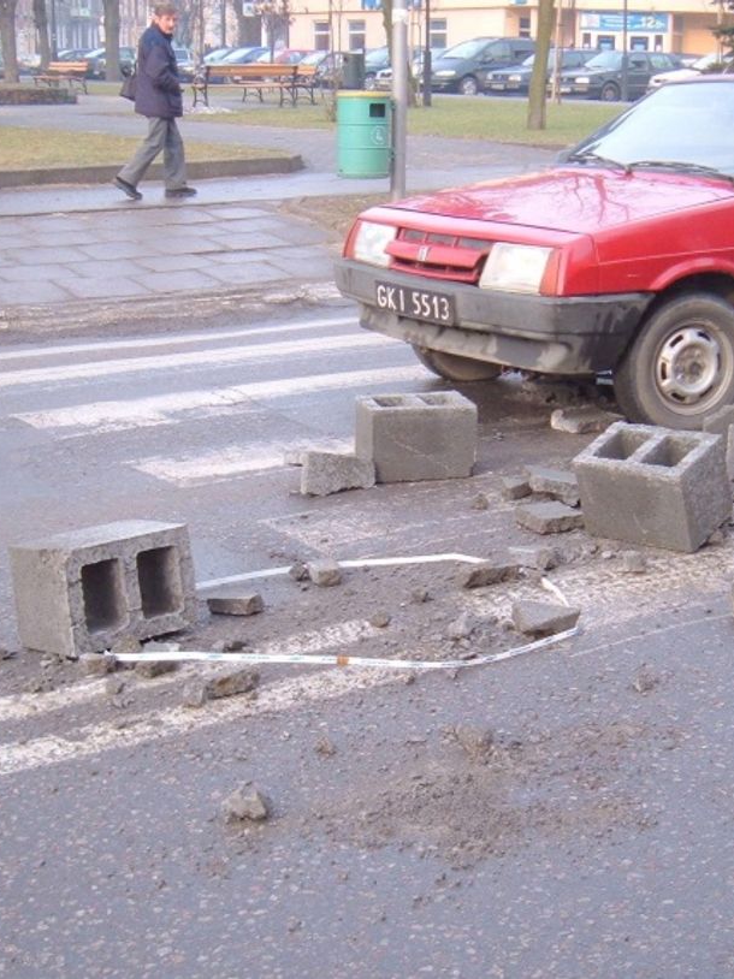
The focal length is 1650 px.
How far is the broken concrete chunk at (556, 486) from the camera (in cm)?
680.1
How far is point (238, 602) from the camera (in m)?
5.504
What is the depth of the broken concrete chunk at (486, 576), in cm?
583.6
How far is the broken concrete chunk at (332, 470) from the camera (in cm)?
706.2
